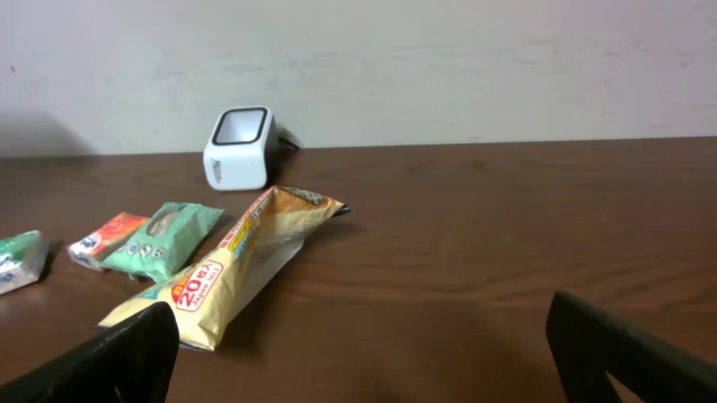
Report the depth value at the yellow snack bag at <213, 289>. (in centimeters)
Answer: 24.8 centimeters
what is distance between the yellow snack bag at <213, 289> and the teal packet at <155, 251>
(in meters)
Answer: 0.150 meters
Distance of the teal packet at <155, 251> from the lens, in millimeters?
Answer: 359 millimeters
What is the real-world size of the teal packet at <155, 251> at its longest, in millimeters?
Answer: 102 millimeters
